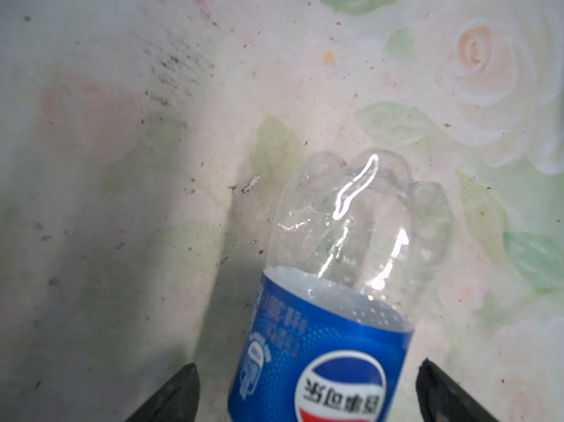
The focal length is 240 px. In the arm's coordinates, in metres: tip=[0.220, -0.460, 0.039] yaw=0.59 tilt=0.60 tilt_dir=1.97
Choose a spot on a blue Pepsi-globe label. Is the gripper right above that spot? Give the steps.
Blue Pepsi-globe label: at (319, 368)
Going straight down, the gripper lands at: (308, 365)
Gap right in the image ≈ -0.002 m
Gap up in the image ≈ 0.013 m
Image right, in the arm's axes = (cos(yaw), sin(yaw)) = (cos(0.59), sin(0.59)) = (0.831, 0.556)
Image up, in the arm's axes = (-sin(yaw), cos(yaw)) = (-0.556, 0.831)
Move = gap right × image right + gap up × image up = -0.002 × (0.831, 0.556) + 0.013 × (-0.556, 0.831) = (-0.009, 0.010) m
Goal = tip + move = (0.220, -0.460) + (-0.009, 0.010) = (0.211, -0.450) m
Distance to move = √((-0.009)² + 0.010²) = 0.013 m
Lined up (within 0.02 m)? 0.013 < 0.02, so yes
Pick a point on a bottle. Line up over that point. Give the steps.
Bottle: at (359, 234)
Going straight down, the gripper lands at: (308, 365)
Gap right in the image ≈ 0.031 m
Gap up in the image ≈ 0.052 m
Image right, in the arm's axes = (cos(yaw), sin(yaw)) = (cos(0.59), sin(0.59)) = (0.831, 0.556)
Image up, in the arm's axes = (-sin(yaw), cos(yaw)) = (-0.556, 0.831)
Move = gap right × image right + gap up × image up = 0.031 × (0.831, 0.556) + 0.052 × (-0.556, 0.831) = (-0.003, 0.060) m
Goal = tip + move = (0.220, -0.460) + (-0.003, 0.060) = (0.217, -0.400) m
Distance to move = √((-0.003)² + 0.060²) = 0.060 m
Lined up before the move (within 0.02 m)? 0.060 ≥ 0.02, so no
